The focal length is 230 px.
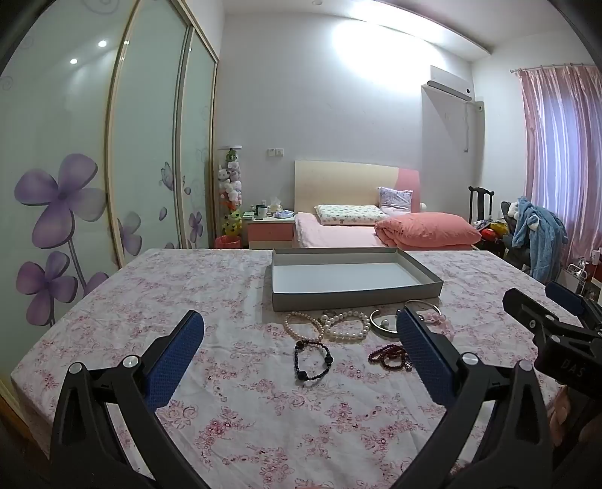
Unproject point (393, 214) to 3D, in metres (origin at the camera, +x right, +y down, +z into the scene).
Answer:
(0.920, -0.292, 2.159)

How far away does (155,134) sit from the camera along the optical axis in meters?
1.110

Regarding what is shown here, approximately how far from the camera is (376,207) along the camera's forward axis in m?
2.382

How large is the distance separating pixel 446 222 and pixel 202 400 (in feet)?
5.555

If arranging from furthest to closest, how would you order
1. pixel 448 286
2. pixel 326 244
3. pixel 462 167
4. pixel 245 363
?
pixel 462 167 → pixel 326 244 → pixel 448 286 → pixel 245 363

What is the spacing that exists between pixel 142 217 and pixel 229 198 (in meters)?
1.190

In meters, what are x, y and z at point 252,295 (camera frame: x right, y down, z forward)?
(-0.086, 0.092, 0.407)

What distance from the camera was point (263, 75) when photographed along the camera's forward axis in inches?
79.49

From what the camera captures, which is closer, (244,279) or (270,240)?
(244,279)

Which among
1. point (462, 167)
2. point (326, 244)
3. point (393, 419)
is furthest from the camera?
point (462, 167)

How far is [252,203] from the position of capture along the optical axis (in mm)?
2443

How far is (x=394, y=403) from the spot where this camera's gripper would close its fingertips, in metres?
0.180

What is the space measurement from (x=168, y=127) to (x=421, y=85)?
286.7 cm

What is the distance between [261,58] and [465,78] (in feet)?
9.380

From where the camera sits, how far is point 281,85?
2.074 m

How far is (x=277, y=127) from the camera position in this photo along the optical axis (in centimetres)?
222.4

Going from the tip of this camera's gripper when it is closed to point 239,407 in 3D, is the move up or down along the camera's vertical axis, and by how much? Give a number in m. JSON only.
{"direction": "down", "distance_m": 0.133}

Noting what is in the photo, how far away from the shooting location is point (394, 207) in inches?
92.85

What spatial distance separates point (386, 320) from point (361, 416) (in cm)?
16.8

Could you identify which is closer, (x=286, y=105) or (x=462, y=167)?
(x=286, y=105)

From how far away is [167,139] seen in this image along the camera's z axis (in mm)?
1281

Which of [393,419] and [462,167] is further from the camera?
[462,167]

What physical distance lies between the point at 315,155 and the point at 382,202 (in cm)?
87.7

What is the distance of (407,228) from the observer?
1372 mm

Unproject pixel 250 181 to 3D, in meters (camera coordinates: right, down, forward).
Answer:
(-0.531, -0.667, 2.375)

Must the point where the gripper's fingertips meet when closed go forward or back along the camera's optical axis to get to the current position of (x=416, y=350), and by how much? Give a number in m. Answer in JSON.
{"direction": "back", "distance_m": 0.048}

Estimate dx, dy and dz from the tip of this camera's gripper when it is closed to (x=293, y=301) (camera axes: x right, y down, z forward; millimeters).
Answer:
(-11, 54, 228)
